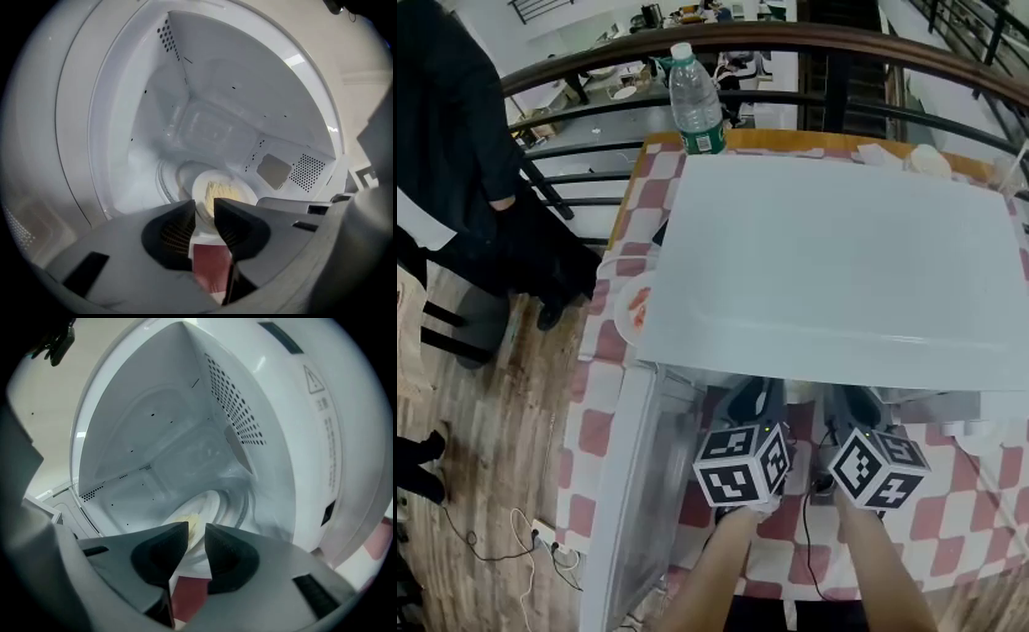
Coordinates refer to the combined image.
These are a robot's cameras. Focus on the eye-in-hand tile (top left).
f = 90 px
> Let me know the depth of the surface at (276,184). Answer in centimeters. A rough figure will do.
Close to 18 cm.
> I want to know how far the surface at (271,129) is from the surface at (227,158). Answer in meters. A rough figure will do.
They're about 0.18 m apart.
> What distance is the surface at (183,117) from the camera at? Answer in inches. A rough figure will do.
11 in from the camera.
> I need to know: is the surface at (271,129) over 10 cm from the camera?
yes
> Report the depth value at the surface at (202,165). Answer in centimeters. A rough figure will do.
26 cm or so.
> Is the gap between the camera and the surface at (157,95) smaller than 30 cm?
yes
